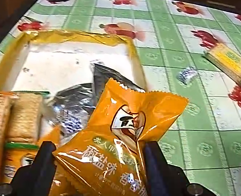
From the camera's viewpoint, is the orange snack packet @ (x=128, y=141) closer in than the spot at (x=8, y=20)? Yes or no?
Yes
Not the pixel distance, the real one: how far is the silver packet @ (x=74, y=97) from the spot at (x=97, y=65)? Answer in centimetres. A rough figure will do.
5 cm
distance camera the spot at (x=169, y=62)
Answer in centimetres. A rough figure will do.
39 cm
